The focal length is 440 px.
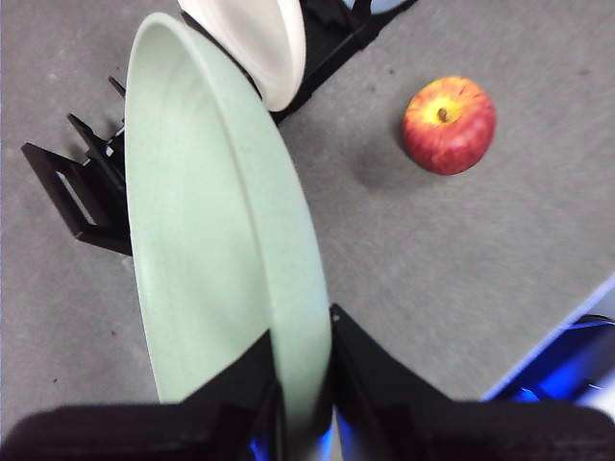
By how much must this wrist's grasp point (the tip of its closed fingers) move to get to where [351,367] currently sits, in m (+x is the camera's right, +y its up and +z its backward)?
(0.008, -0.003, 0.038)

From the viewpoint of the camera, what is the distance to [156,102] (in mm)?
198

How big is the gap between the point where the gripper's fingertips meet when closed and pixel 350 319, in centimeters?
1.7

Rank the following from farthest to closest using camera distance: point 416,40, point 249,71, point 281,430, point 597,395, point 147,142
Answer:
1. point 416,40
2. point 249,71
3. point 597,395
4. point 147,142
5. point 281,430

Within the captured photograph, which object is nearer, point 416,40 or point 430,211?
point 430,211

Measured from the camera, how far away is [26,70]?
21.58 inches

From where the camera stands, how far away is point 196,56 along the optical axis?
113mm

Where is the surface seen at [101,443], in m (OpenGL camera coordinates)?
(-0.025, -0.025, -0.052)

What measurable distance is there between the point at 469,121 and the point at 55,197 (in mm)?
351

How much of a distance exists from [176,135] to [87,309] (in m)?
0.31

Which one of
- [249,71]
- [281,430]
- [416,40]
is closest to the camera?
[281,430]

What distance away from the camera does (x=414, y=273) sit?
37.0cm

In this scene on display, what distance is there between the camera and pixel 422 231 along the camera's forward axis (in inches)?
14.93

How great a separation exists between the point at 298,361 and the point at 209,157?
122 millimetres

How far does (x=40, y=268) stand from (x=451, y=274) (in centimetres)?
41.6

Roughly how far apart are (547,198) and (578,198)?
0.078 ft

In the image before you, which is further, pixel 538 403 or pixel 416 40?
pixel 416 40

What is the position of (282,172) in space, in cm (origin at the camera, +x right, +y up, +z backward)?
(-0.8, 1.4, -10.1)

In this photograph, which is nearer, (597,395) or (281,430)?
(281,430)

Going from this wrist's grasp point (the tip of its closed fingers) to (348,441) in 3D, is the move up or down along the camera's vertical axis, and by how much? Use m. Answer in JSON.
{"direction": "down", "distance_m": 0.023}

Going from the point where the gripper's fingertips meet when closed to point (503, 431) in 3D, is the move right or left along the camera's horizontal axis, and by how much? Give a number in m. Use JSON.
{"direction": "right", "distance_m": 0.023}

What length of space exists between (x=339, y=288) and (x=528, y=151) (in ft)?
0.67

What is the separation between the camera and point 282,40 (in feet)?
1.18

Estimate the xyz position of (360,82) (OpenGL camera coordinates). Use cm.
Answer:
(4.6, 14.9, -43.5)

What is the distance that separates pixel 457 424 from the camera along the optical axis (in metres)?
0.05

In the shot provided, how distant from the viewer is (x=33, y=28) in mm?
566

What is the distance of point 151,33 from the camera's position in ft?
0.52
